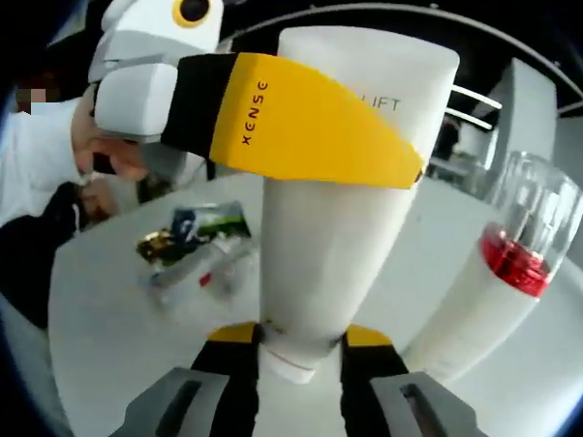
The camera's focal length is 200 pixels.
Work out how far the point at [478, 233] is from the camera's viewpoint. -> 33.4 cm.
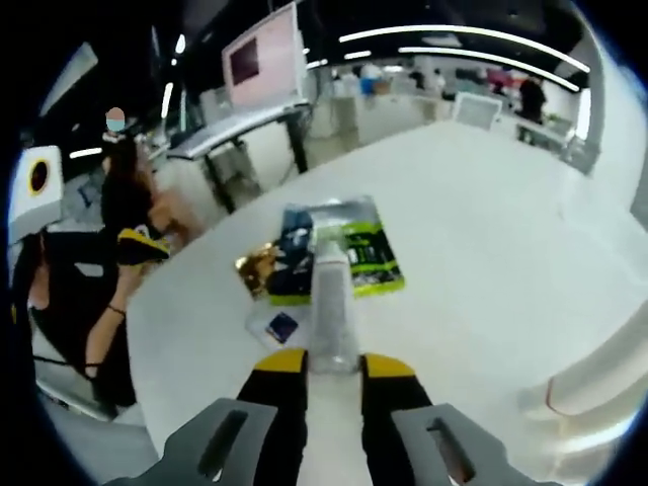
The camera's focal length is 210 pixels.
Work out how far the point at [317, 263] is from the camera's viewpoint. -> 16.6 cm.
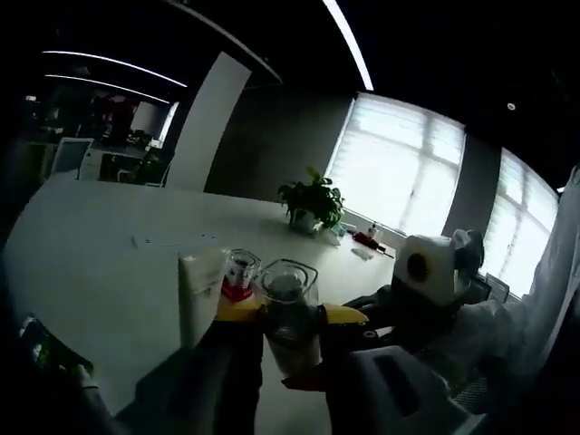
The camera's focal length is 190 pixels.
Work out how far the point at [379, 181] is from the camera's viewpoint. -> 231.8 cm.
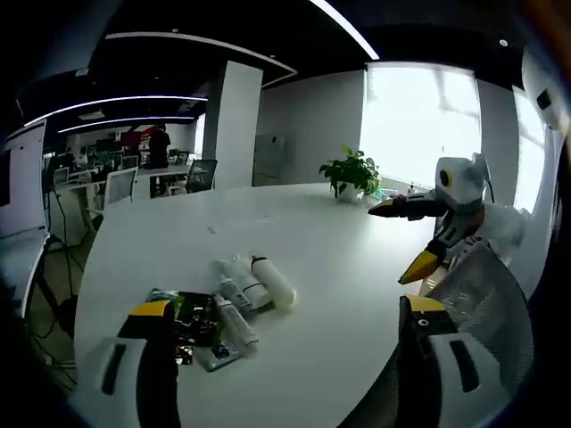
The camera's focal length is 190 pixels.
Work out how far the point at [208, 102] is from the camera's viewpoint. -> 276.6 cm.
